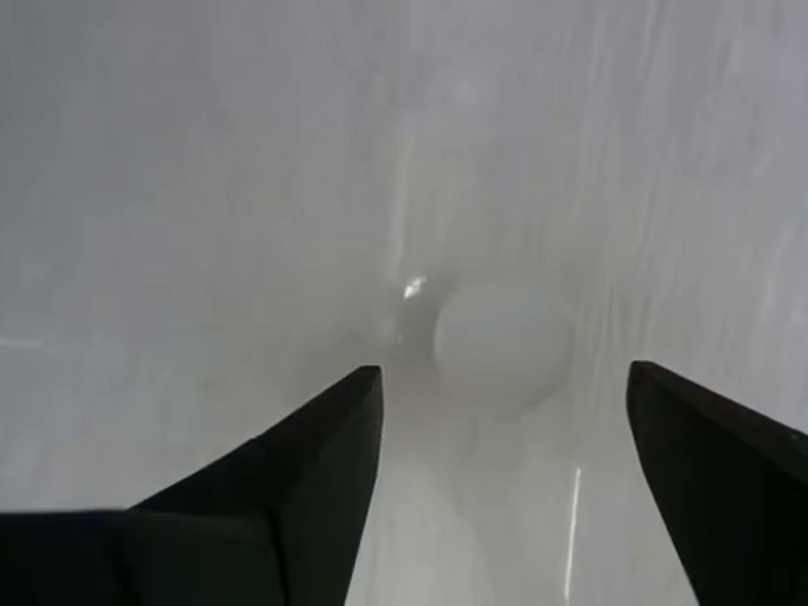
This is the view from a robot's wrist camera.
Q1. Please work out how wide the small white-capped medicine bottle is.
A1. about 3.5 centimetres

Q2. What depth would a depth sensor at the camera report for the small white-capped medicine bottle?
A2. about 14.0 centimetres

